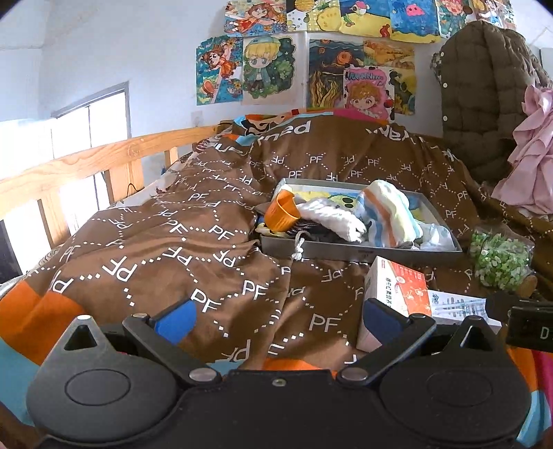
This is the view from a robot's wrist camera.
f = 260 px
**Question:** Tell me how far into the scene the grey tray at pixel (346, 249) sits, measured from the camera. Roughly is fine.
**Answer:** About 16 inches

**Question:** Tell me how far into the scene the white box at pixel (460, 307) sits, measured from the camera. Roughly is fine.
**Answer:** About 11 inches

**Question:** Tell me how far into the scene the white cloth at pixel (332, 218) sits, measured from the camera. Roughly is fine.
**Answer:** About 15 inches

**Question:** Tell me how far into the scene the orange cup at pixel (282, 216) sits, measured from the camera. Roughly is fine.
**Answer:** About 16 inches

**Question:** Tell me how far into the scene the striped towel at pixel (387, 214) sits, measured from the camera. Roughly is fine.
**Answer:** About 16 inches

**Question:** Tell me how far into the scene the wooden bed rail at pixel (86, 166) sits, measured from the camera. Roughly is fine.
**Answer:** About 15 inches

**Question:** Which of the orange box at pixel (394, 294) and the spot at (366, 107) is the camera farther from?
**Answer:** The spot at (366, 107)

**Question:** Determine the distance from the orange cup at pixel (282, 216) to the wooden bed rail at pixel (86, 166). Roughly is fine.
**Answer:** About 16 inches

